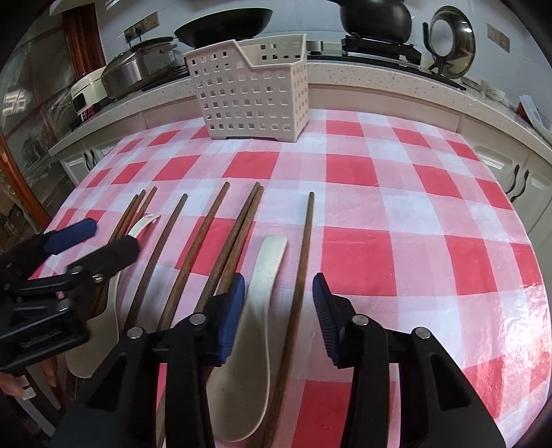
> What's the camera's distance to pixel column 308, row 79? Answer in centimetres.
29.1 cm
> Where along the depth axis is pixel column 321, row 401, counting from the camera? Answer in centimetres.
8.9 cm
> How far is pixel column 143, row 252 from me, looking through this camera? Answer in centimetres.
17.1 cm
> ok so pixel column 233, row 258 and pixel column 270, row 164, which one is further away from the camera in this shot
pixel column 270, row 164
